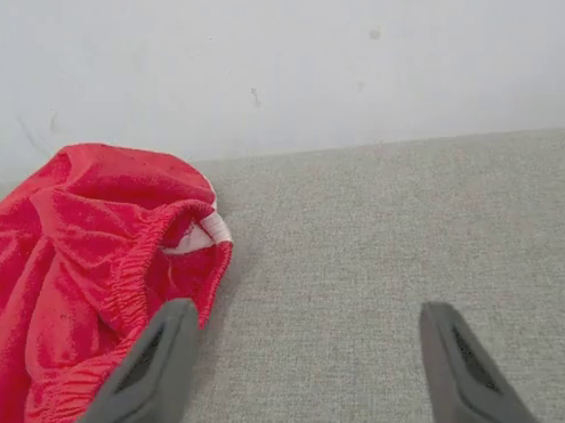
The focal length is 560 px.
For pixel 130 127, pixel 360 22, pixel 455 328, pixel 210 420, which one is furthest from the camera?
pixel 130 127

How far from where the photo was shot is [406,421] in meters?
0.22

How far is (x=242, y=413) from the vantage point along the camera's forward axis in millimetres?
235

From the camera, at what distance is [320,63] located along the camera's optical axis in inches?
21.69

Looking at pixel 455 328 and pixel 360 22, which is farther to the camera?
pixel 360 22

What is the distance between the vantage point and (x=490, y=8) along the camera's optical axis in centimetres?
49.8

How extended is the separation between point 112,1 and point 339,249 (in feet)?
1.20

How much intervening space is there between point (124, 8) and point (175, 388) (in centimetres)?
52.2

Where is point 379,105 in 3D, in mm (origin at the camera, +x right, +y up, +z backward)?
(97, 105, -569)

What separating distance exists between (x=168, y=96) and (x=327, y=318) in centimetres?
39.2

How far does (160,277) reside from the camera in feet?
0.91

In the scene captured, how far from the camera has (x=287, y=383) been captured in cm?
24.3

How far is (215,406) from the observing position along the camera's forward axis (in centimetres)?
24.0

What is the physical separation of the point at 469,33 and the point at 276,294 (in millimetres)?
348

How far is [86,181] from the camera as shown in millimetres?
317

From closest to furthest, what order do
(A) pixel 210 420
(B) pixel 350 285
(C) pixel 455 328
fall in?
(C) pixel 455 328, (A) pixel 210 420, (B) pixel 350 285

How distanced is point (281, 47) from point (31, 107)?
287mm

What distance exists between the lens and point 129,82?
59.3 centimetres

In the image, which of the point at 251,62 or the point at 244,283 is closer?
the point at 244,283

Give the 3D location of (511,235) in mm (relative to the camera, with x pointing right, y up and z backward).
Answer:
(126, -14, -303)

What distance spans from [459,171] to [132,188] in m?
0.21

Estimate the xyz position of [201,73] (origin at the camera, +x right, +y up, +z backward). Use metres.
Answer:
(-0.081, 0.137, -0.576)

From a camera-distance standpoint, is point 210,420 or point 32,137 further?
point 32,137
